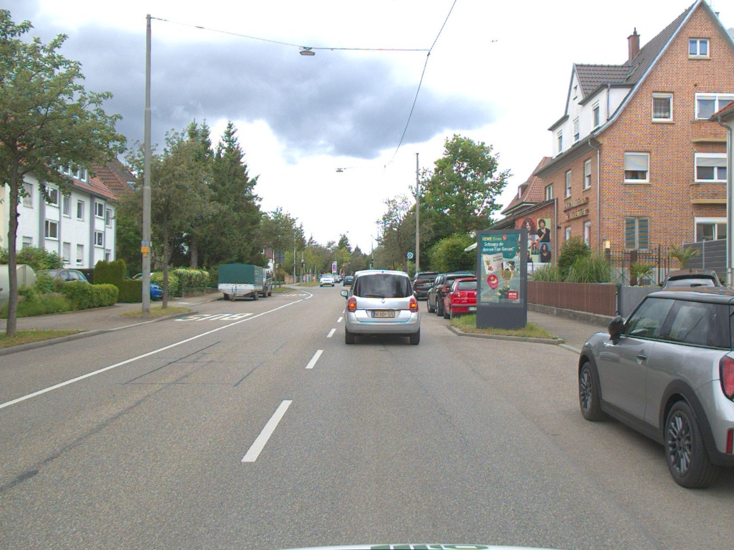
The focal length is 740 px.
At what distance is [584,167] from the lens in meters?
39.4

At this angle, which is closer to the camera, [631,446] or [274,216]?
[631,446]

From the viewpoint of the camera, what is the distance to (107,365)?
491 inches

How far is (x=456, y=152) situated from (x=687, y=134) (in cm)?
3236

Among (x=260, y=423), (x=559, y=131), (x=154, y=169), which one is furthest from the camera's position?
(x=559, y=131)

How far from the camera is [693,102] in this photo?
36.4 metres

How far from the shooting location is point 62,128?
1668 centimetres

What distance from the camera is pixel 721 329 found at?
5391mm

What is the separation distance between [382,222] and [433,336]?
138 ft

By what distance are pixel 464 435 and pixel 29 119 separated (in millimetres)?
13336

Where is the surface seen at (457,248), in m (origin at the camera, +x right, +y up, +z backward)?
(6.78, 1.89, -55.24)

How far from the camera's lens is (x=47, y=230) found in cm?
4469

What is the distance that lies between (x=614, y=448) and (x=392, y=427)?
2.09 metres

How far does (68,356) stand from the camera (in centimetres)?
1393

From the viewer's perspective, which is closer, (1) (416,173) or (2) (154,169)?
(2) (154,169)

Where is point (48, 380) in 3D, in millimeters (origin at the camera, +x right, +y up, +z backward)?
(-4521, -1432, -10689)

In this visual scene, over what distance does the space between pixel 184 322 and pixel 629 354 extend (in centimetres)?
1885

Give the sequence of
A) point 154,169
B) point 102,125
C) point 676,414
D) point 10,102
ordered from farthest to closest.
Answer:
point 154,169 > point 102,125 > point 10,102 > point 676,414

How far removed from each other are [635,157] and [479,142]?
3152 centimetres

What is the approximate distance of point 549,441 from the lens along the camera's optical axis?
6.87 metres

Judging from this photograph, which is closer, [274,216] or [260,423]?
[260,423]

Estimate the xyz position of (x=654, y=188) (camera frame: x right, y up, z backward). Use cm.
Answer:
(1408, 402, -3576)

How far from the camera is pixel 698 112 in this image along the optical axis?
120ft
